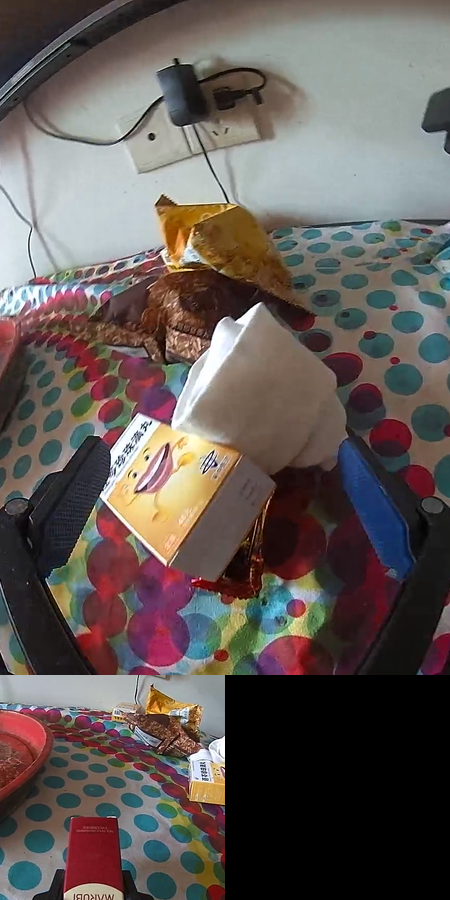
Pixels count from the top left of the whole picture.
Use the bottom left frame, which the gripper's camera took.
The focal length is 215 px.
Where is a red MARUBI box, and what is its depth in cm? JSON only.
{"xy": [93, 867], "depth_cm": 10.4}
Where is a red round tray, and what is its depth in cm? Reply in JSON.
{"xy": [12, 724], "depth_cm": 30.8}
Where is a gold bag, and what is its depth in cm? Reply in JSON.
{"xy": [173, 710], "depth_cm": 31.3}
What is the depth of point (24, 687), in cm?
43.6
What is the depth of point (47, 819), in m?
0.190
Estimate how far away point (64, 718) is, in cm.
37.3
